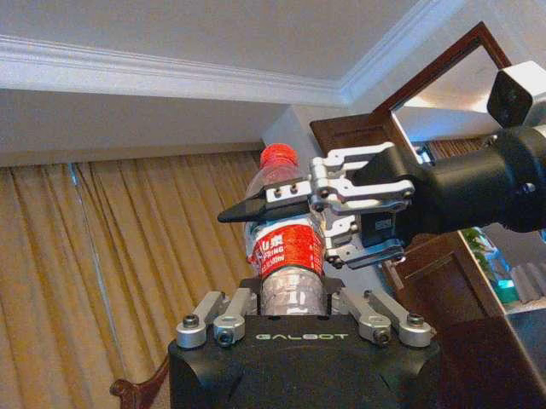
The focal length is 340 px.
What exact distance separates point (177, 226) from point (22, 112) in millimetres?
1177

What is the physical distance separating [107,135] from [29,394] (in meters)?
1.42

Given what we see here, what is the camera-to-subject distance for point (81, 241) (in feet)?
6.72

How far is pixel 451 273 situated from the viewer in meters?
2.32

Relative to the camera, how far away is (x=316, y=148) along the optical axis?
7.855ft

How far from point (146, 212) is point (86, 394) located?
45.46 inches

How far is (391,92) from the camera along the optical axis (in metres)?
2.74

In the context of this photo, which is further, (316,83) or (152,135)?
(316,83)

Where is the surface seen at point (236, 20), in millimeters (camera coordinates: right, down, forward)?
(-211, -1061, 1871)

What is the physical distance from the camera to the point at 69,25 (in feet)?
4.99

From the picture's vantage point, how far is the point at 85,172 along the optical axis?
2.27 m

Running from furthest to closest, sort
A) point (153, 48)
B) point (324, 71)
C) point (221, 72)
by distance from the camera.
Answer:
point (324, 71) > point (221, 72) > point (153, 48)

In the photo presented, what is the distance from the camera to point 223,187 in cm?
288.5

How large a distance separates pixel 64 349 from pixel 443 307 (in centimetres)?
224.1

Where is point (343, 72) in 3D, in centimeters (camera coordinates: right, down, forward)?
(58.7, -116.4, 284.1)

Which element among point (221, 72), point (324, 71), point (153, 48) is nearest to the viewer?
point (153, 48)

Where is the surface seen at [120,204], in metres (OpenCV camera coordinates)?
(-1.061, -0.032, 2.311)

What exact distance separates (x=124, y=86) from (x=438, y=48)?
215.3 cm

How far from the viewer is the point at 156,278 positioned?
223.9cm

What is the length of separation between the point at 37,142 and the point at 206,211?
47.20 inches

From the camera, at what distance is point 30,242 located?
1.90 m

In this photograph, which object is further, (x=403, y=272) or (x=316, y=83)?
(x=316, y=83)
